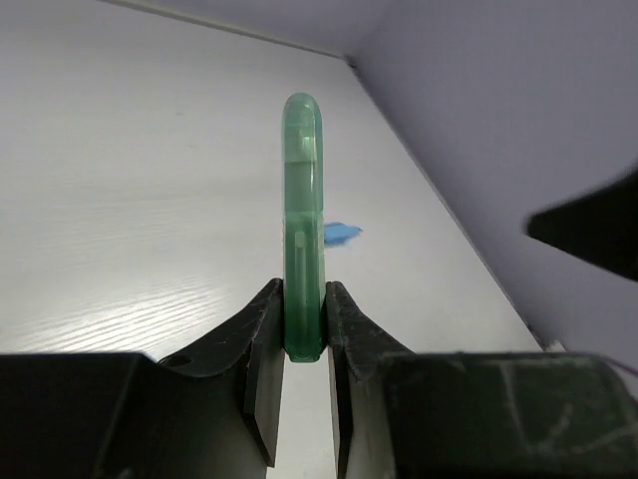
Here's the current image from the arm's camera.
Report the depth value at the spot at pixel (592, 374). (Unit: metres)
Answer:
0.034
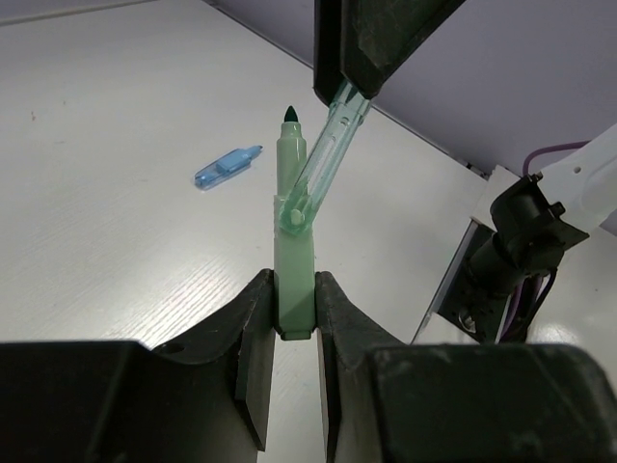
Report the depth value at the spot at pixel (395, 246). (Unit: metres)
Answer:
0.489
